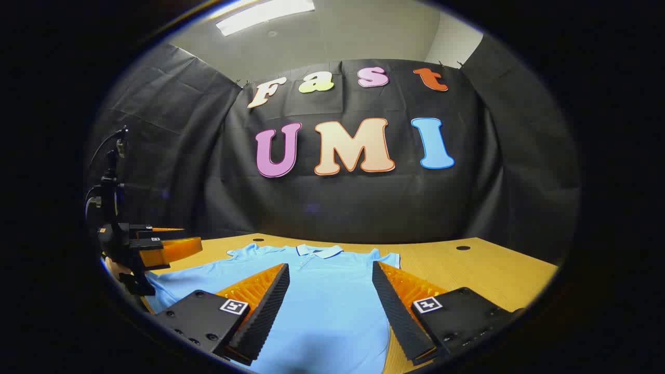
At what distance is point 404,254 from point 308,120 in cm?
82.9

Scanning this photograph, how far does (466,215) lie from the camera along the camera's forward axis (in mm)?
552

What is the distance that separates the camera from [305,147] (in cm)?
78.4

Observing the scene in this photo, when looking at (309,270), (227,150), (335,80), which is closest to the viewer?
(309,270)

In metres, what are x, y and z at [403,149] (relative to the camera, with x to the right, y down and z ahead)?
(0.313, -0.213, 0.666)

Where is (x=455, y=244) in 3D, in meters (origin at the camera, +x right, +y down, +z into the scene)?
(0.485, 0.235, 0.484)

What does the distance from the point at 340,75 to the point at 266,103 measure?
1.701 feet

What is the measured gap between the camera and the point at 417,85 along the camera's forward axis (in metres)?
0.653

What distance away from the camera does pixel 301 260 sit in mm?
460

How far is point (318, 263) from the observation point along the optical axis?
0.445 m

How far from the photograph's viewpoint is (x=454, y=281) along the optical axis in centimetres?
23.8

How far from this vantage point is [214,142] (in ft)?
2.827

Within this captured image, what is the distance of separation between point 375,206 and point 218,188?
920mm

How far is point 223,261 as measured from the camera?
371 millimetres

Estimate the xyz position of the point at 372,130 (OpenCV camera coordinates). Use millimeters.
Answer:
(188, -331, 714)

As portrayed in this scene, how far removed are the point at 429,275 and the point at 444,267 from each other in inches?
2.56

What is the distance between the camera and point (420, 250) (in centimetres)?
50.7

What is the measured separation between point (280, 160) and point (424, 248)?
79.3 cm

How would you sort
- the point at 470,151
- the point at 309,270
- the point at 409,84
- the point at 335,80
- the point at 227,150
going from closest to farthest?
1. the point at 309,270
2. the point at 470,151
3. the point at 409,84
4. the point at 335,80
5. the point at 227,150

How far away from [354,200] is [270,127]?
2.129 ft

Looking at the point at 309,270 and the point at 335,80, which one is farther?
the point at 335,80

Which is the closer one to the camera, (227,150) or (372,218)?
(372,218)

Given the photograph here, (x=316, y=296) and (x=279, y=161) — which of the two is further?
(x=279, y=161)
